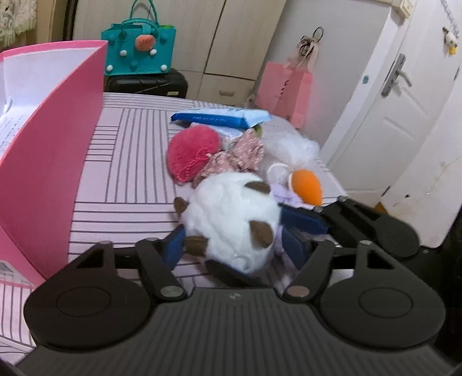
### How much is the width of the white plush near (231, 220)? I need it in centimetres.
6.7 cm

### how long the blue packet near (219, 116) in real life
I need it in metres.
Roughly 0.138 m at its longest.

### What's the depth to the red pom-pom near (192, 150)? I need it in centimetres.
Around 21.5 cm.

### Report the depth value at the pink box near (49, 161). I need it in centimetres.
10.0 cm.

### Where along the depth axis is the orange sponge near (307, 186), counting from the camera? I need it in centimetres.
Roughly 24.3 cm from the viewpoint.

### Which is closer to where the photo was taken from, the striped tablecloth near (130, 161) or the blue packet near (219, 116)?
Going with the striped tablecloth.

